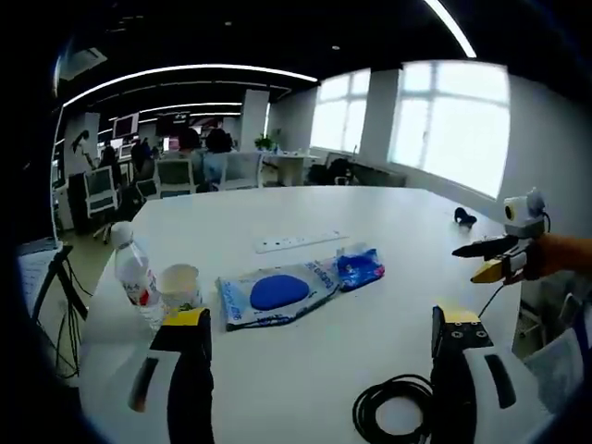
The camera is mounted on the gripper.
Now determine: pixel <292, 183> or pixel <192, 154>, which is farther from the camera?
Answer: pixel <292, 183>
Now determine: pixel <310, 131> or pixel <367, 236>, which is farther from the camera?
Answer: pixel <310, 131>
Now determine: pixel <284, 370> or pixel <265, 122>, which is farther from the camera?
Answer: pixel <265, 122>
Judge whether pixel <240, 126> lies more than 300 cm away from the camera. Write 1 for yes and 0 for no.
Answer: 1
